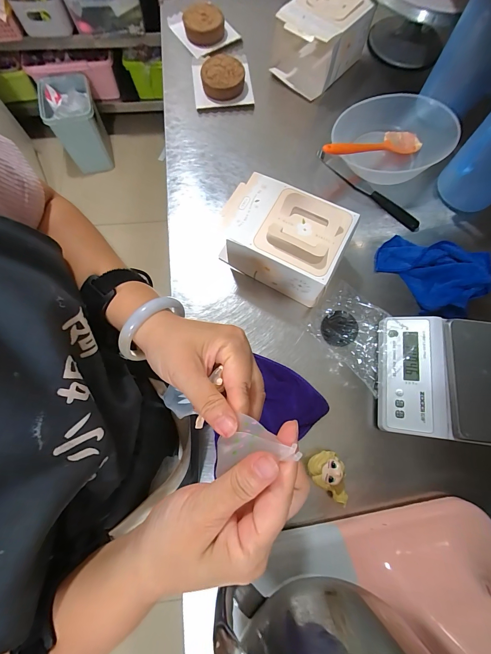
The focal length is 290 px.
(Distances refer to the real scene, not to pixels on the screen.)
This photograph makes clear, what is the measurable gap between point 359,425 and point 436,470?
13.7 cm

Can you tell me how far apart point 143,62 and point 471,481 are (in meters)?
1.992

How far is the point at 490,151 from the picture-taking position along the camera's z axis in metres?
0.499

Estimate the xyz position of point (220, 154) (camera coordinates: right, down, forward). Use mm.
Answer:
(-53, -370, 631)

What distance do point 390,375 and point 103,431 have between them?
428mm

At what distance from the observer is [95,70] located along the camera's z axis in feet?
4.953

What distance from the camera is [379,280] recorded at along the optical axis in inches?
22.37

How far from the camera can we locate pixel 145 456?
0.323 meters

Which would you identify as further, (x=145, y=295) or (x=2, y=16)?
(x=2, y=16)

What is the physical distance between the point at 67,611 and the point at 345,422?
0.440 metres

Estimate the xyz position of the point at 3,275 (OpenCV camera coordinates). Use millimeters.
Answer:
(-148, -32, 179)

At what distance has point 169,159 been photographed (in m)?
0.632

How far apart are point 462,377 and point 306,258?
30.6 centimetres

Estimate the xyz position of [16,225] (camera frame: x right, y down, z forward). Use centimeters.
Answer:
(-16.5, -7.3, 21.2)

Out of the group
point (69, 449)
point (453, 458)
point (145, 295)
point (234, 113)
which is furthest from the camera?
point (234, 113)

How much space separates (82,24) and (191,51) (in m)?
0.964

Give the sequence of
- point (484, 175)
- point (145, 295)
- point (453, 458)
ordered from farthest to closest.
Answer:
point (484, 175) > point (453, 458) > point (145, 295)

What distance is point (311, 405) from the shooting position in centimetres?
47.9

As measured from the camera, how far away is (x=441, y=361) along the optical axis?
1.531 feet

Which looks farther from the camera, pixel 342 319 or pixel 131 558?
pixel 342 319

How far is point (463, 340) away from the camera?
18.50 inches

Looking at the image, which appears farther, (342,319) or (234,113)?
(234,113)

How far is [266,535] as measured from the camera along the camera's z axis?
0.162 m
